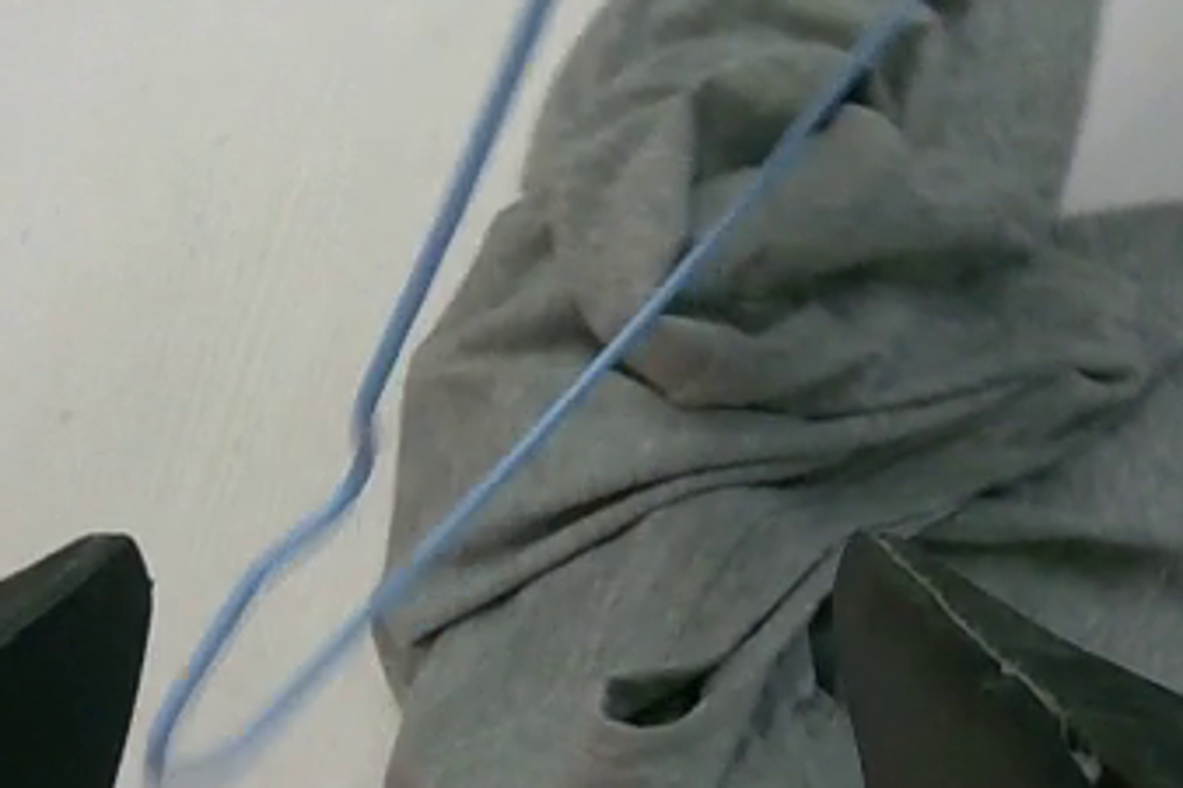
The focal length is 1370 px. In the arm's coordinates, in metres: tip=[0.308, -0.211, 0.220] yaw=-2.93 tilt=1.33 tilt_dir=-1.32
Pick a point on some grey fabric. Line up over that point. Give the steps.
Grey fabric: at (1174, 425)
Going straight down, the gripper lands at: (612, 766)
Error right in the image ≈ 0.138 m
Error up in the image ≈ 0.098 m
Image right, in the arm's axes = (cos(yaw), sin(yaw)) = (cos(-2.93), sin(-2.93)) = (-0.978, -0.210)
Image up, in the arm's axes = (-sin(yaw), cos(yaw)) = (0.210, -0.978)
Move = error right × image right + error up × image up = 0.138 × (-0.978, -0.210) + 0.098 × (0.210, -0.978) = (-0.114, -0.125) m
New position = tip + move = (0.308, -0.211) + (-0.114, -0.125) = (0.194, -0.336) m
Distance to move = √((-0.114)² + (-0.125)²) = 0.169 m
Lined up already (within 0.02 m)? 0.169 ≥ 0.02, so no
